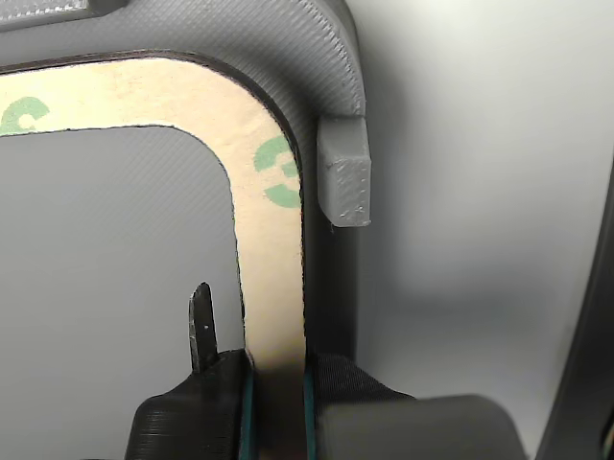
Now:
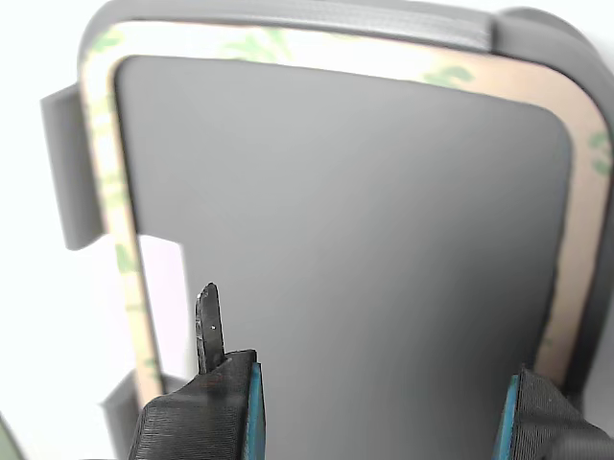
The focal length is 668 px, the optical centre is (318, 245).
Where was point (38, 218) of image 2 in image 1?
out of view
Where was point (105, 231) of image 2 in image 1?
out of view
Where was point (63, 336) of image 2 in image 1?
out of view
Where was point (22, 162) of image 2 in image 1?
out of view
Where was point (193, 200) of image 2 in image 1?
out of view
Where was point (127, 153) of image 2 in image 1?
out of view
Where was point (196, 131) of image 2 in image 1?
out of view
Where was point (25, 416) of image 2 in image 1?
out of view
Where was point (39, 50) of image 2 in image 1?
out of view
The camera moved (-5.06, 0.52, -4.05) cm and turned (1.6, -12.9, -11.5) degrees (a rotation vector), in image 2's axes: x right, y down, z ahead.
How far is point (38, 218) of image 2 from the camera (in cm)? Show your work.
Same point in image 1: out of view, so can't triangulate
Depth ≈ 29.9 cm
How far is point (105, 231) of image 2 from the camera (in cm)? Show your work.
Same point in image 1: out of view, so can't triangulate
Depth ≈ 22.3 cm
